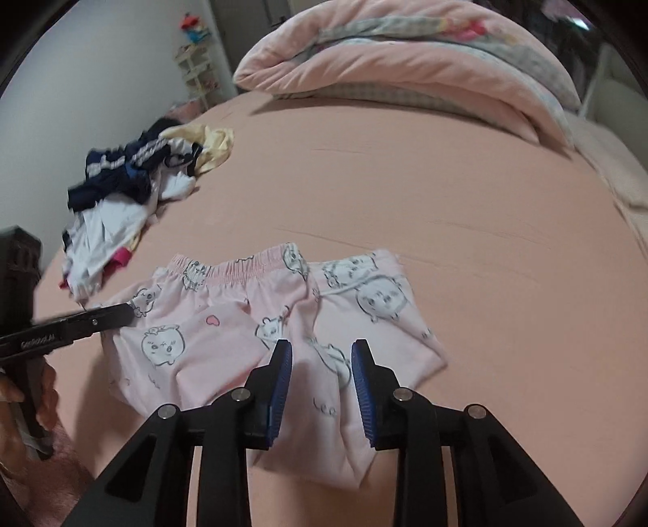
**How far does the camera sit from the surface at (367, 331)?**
162 mm.

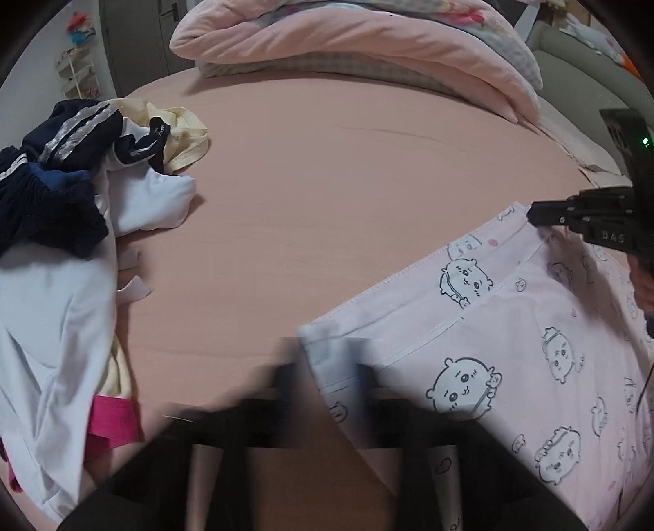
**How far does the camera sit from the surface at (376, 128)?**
284 mm.

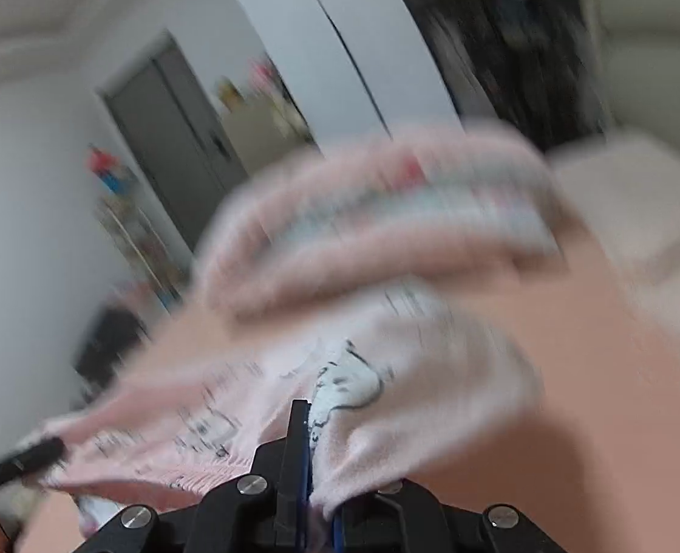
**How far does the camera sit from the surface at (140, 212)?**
2392 mm.

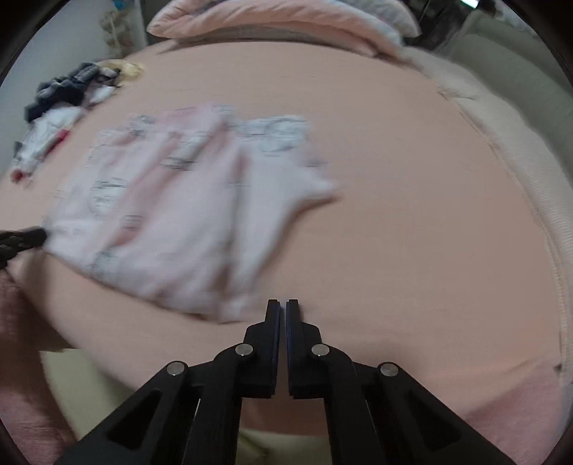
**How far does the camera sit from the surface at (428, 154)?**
206 mm.

